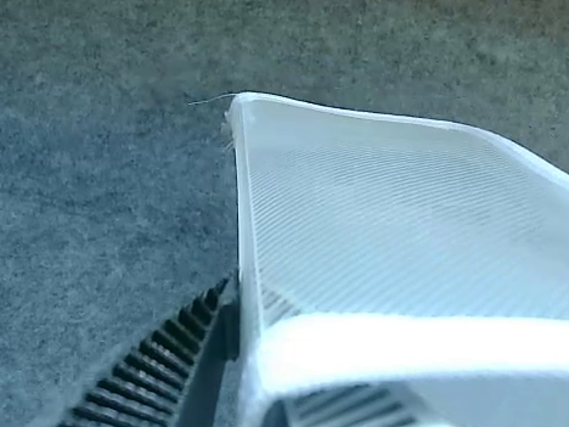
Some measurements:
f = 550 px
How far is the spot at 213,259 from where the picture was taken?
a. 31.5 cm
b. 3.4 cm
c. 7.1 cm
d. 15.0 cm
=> a. 31.5 cm
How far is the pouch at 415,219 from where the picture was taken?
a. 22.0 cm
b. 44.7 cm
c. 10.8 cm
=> a. 22.0 cm
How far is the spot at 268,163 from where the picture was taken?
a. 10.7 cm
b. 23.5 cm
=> b. 23.5 cm
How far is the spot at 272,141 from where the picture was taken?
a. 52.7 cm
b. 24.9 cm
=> b. 24.9 cm
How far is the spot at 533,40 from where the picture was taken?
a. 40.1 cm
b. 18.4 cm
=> a. 40.1 cm
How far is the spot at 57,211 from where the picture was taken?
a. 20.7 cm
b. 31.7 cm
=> b. 31.7 cm
